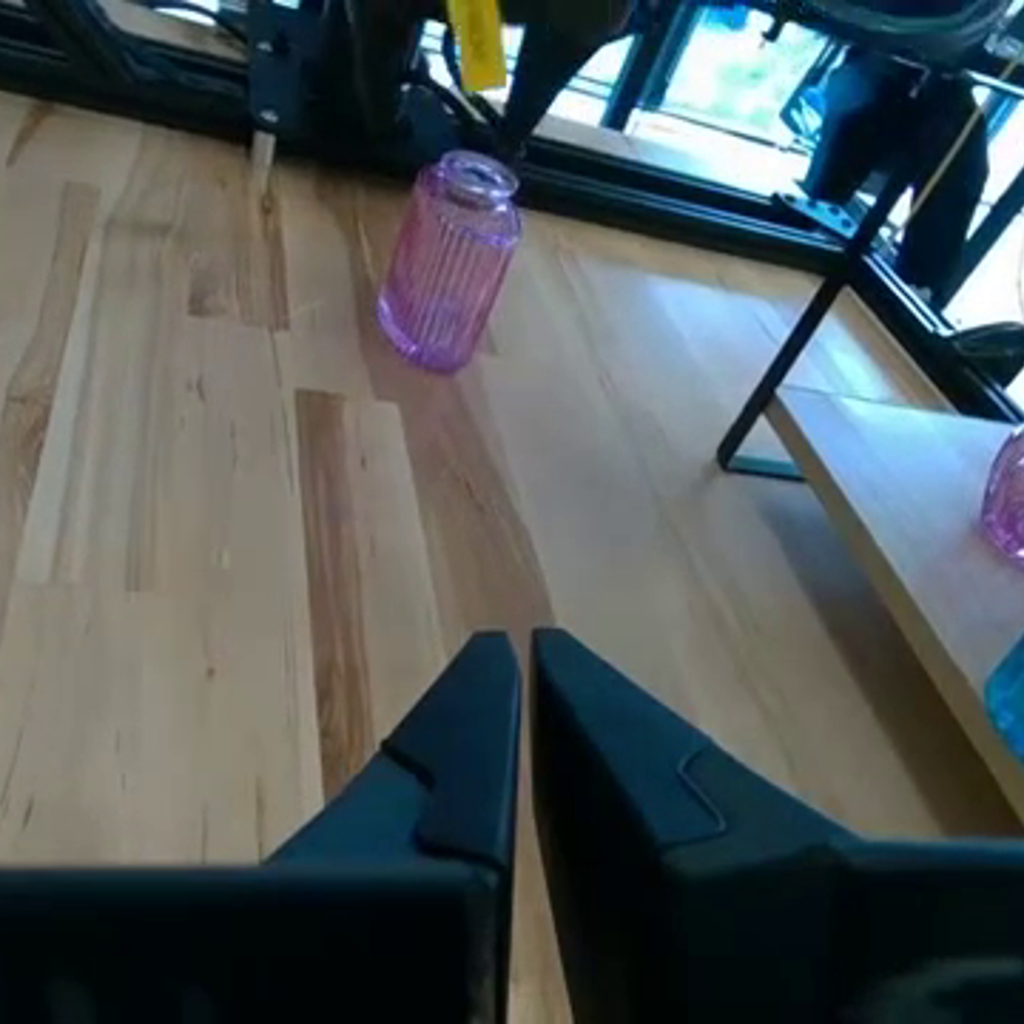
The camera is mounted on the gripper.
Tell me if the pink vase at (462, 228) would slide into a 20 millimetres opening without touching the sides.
nope
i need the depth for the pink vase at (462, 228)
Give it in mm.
380
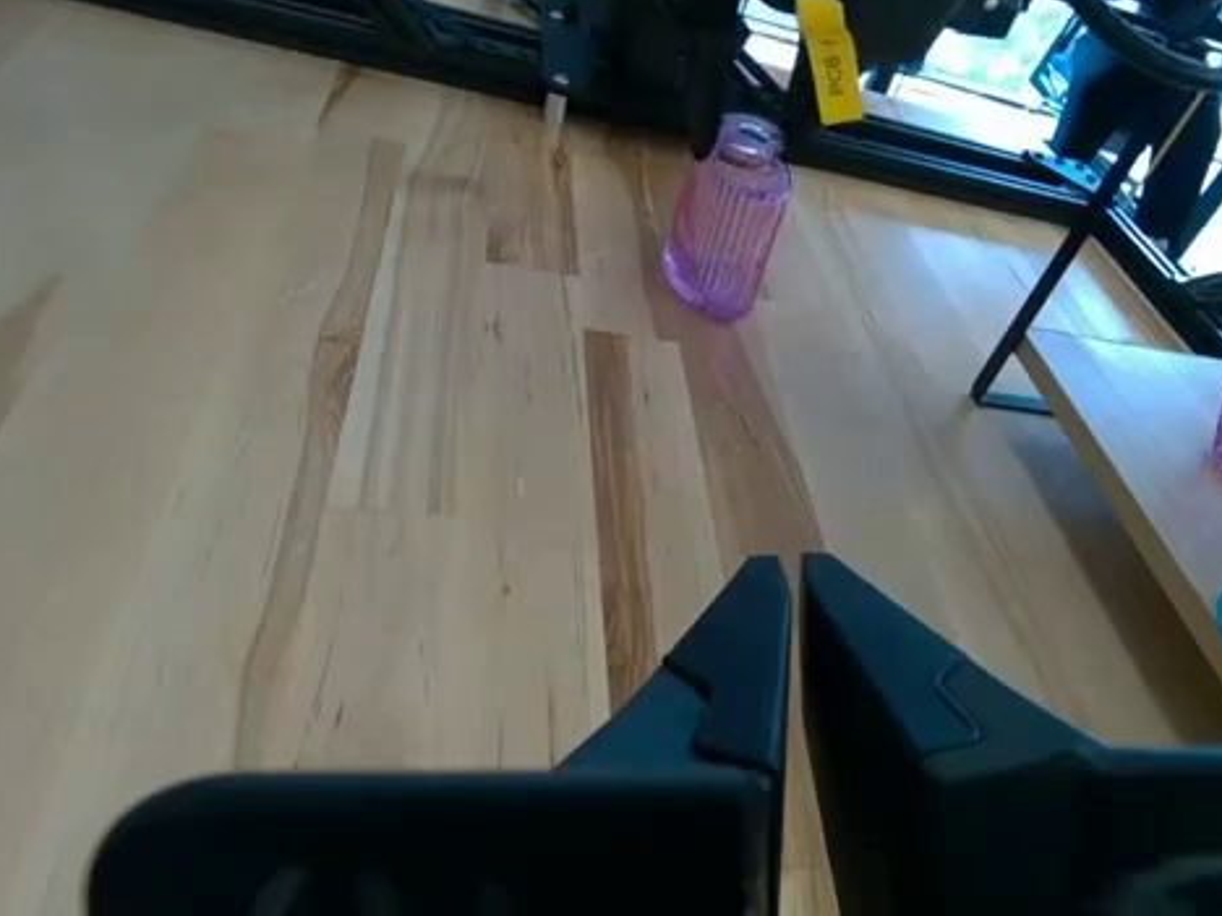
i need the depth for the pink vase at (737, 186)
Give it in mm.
384
